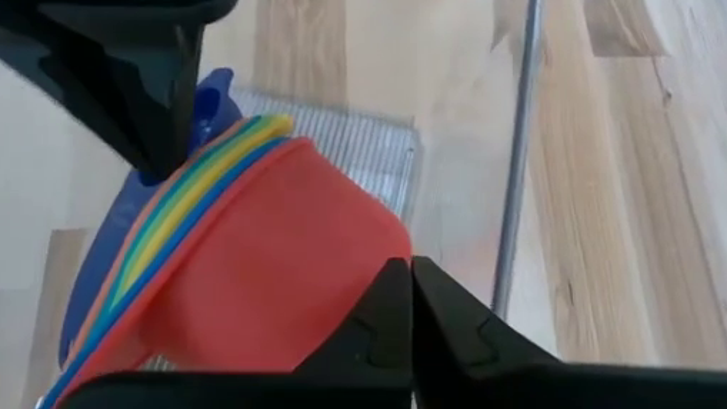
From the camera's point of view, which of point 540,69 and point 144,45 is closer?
point 144,45

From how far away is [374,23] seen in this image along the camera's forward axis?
245mm

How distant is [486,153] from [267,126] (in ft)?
0.404

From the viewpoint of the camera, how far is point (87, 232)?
20.4cm

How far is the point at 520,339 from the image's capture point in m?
0.069

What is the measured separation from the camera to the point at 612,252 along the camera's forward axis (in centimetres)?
21.6

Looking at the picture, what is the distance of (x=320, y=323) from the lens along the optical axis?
4.79 inches

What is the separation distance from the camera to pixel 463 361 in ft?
0.207

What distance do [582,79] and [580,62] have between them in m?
0.011

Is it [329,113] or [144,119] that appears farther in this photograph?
[329,113]

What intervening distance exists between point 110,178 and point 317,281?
0.459 feet

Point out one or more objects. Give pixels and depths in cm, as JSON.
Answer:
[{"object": "red cup", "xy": [276, 276], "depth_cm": 12.3}]

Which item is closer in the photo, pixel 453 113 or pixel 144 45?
pixel 144 45

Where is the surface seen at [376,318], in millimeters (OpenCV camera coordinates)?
(2, 18, 75)

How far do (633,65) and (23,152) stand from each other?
0.308 m

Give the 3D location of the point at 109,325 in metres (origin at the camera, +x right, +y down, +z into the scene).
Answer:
(-0.062, 0.030, 0.113)

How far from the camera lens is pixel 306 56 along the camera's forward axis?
9.31 inches

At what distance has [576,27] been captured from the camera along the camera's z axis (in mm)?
252
